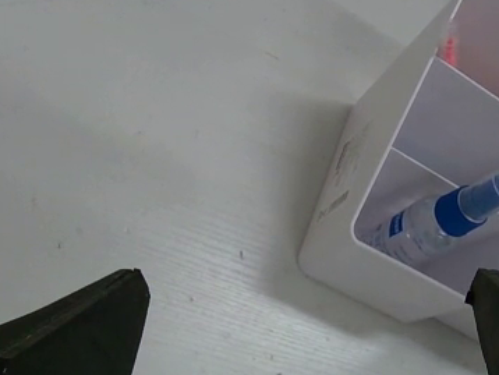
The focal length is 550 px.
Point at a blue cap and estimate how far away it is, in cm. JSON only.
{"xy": [463, 209], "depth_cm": 26.3}
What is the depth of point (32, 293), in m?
0.266
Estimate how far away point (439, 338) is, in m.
0.369
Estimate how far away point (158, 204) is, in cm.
30.9
